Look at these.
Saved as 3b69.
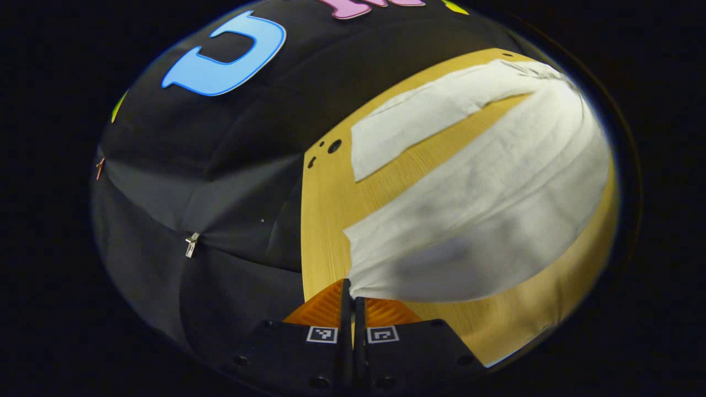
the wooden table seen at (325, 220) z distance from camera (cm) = 37.7
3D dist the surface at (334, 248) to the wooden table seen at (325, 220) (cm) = 8.2
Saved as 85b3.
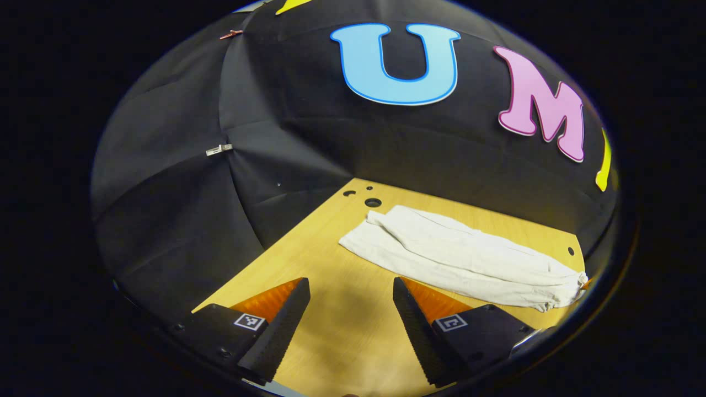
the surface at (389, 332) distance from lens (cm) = 21.9
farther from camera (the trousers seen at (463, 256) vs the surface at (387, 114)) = surface at (387, 114)
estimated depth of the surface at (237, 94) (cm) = 43.8
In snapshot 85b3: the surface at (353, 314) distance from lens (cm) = 25.8
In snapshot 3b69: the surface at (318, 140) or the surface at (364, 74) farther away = surface at (318, 140)
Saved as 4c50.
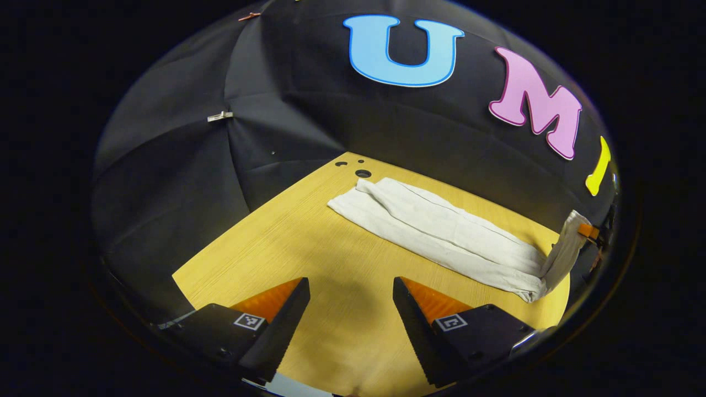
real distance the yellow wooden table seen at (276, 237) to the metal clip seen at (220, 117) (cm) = 56.3
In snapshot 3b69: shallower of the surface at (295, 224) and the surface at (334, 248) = surface at (334, 248)
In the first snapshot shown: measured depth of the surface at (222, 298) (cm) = 39.7
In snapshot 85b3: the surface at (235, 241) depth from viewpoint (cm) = 64.5
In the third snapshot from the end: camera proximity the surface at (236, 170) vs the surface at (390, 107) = surface at (390, 107)
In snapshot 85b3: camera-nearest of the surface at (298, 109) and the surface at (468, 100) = surface at (468, 100)
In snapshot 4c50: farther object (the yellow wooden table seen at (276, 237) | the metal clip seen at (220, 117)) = metal clip
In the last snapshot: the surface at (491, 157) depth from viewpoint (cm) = 39.8
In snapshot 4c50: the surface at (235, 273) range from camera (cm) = 25.7
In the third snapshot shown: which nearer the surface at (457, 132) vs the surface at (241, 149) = surface at (457, 132)
